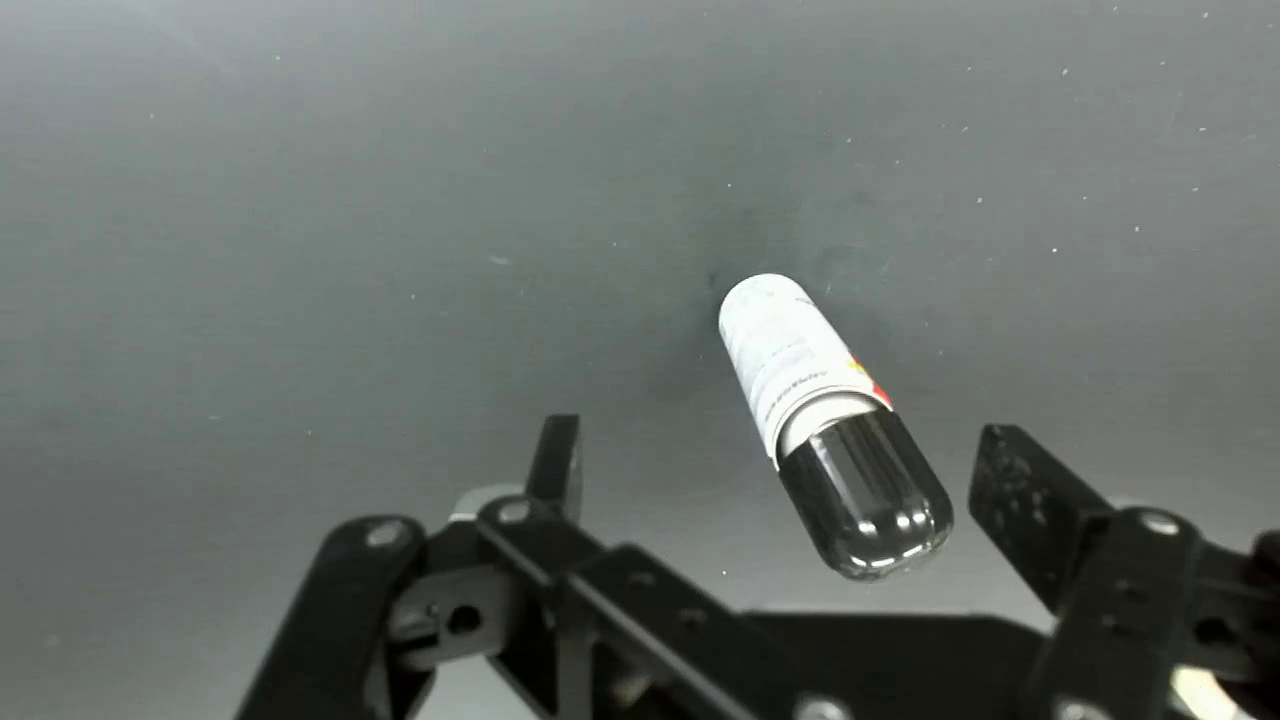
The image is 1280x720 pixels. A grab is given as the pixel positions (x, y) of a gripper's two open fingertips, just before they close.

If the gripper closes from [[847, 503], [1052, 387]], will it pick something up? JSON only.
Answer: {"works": false, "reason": "finger_hits_object"}

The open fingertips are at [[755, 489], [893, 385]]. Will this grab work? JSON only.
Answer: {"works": false, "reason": "slips"}

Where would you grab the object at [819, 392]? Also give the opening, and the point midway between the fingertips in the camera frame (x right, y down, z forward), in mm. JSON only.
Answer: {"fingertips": [[768, 517], [943, 432]], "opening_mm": 74, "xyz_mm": [81, 43, 282]}

